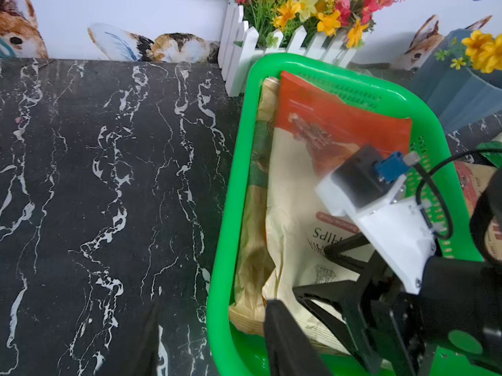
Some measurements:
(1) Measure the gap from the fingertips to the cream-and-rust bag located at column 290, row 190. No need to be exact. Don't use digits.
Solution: twenty-one centimetres
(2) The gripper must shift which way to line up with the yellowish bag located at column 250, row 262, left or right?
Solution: right
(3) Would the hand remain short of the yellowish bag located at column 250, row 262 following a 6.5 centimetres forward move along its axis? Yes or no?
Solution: yes
